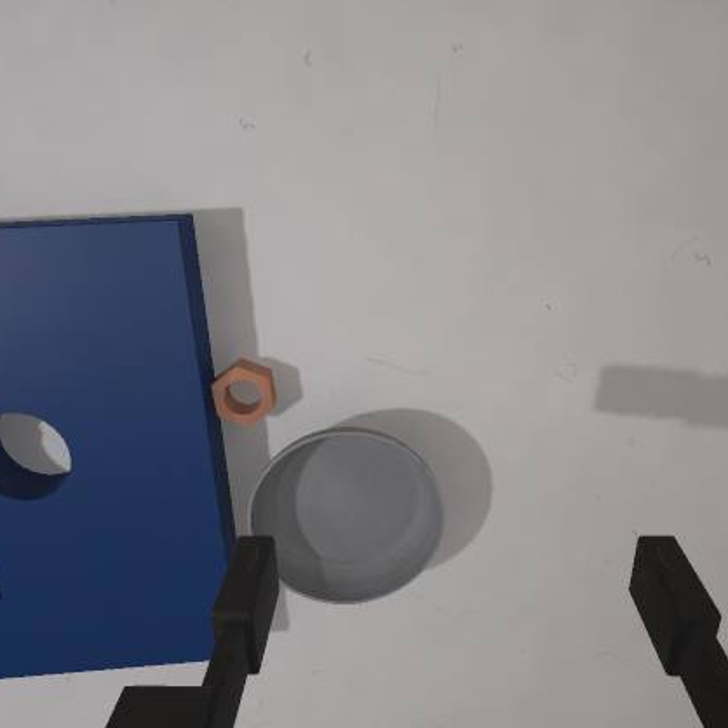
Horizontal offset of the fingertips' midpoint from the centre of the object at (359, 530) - 0.047 m
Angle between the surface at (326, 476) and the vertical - 90 deg
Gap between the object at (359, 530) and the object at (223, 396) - 0.013 m
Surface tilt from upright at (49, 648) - 90 deg
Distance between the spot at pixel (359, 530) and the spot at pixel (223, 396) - 0.073 m
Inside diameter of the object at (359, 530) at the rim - 0.066 m
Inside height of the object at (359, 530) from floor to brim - 0.016 m
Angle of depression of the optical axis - 72 deg
